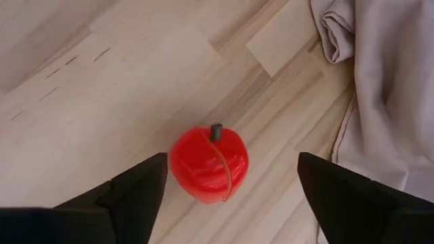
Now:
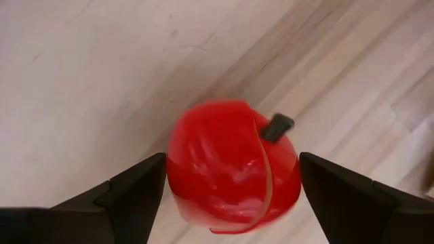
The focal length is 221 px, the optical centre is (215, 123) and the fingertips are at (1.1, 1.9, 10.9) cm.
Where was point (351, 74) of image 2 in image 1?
[269, 129]
